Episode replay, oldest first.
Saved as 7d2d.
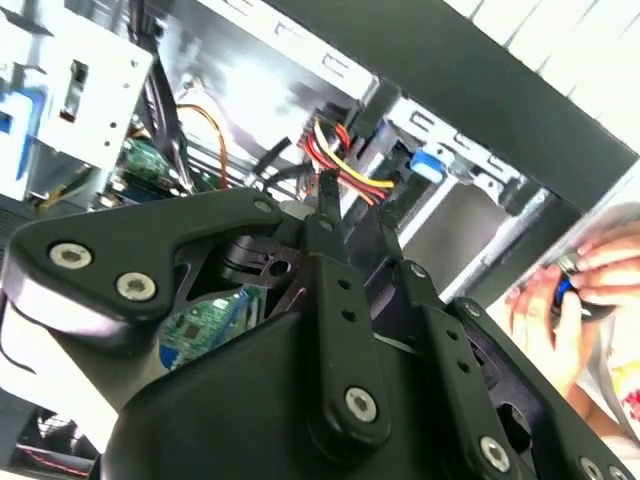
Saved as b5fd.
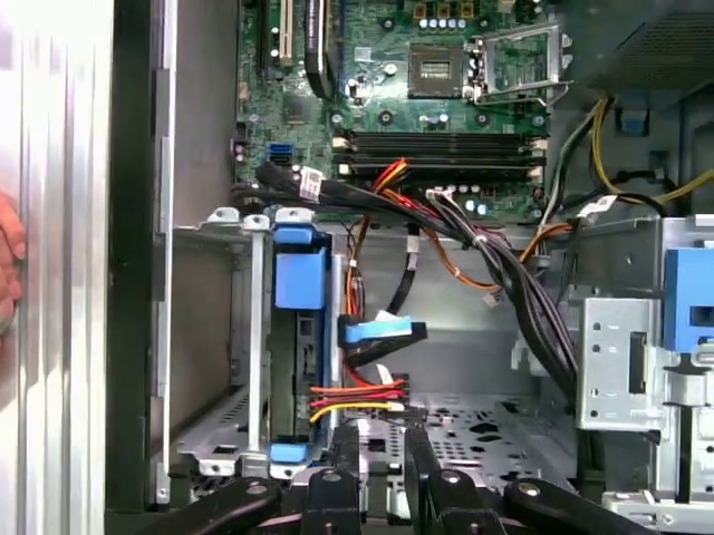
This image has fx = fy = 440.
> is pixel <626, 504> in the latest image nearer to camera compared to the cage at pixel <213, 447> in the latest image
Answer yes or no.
yes
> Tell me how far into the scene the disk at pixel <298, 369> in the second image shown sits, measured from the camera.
21.7 centimeters
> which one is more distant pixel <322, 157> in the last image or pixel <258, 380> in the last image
pixel <322, 157> in the last image
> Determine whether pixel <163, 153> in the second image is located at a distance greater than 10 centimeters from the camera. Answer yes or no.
yes
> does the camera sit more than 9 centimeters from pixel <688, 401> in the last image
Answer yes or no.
yes
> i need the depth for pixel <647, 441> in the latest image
20.6 centimeters
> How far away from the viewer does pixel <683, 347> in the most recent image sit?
19.0 centimeters
